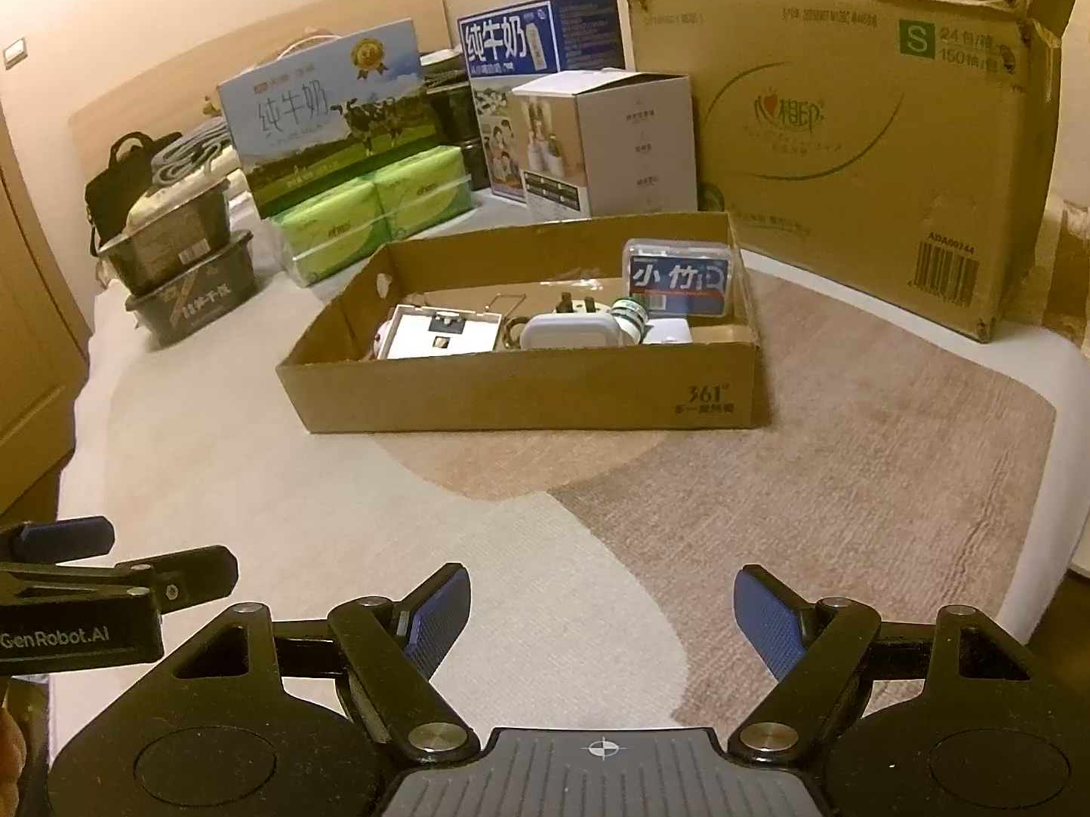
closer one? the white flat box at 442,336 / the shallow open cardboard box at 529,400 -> The shallow open cardboard box.
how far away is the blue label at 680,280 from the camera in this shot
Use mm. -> Estimated at 409 mm.
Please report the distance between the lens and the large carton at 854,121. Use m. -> Approximately 0.364 m.
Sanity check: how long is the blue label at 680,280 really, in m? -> It measures roughly 0.074 m.
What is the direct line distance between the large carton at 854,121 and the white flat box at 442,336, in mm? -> Around 365 mm.
